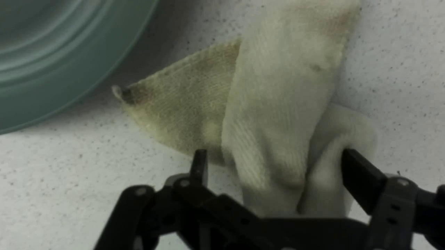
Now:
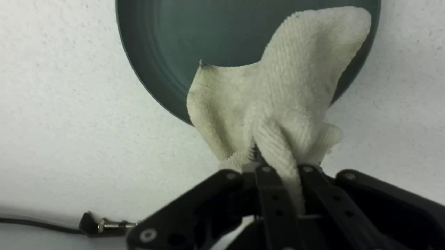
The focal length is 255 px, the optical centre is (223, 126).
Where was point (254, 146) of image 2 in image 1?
moved
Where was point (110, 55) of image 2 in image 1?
out of view
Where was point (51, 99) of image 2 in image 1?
out of view
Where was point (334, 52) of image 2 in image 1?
moved
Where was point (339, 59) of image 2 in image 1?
moved
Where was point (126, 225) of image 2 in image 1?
out of view
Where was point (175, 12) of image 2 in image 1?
out of view
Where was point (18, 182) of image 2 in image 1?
out of view
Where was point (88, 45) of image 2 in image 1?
out of view
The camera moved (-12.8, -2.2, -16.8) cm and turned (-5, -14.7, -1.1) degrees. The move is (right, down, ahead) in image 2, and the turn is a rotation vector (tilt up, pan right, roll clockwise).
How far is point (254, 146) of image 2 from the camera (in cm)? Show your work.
Same point in image 1: it moved, so can't triangulate
Depth ≈ 15.5 cm
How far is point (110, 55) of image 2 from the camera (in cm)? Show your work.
Same point in image 1: out of view, so can't triangulate
Depth ≈ 31.9 cm
